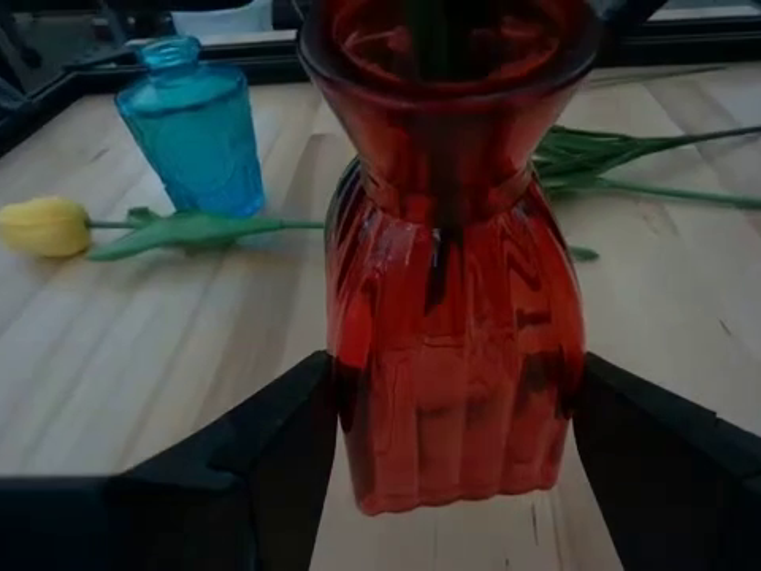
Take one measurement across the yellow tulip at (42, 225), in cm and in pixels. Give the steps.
Actual size ≈ 3.4 cm
Edges: (42, 197), (42, 257)
Size in pixels = 257 - 197 = 60 px
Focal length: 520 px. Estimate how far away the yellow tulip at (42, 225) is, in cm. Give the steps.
Distance = focal length × actual size / size in pixels = 520 × 3.4 / 60 = 29.5 cm
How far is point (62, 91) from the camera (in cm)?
47.6
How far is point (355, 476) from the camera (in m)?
0.115
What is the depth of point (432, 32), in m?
0.078
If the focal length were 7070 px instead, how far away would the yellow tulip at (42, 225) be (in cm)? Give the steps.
Distance = focal length × actual size / size in pixels = 7070 × 3.4 / 60 = 400.6 cm
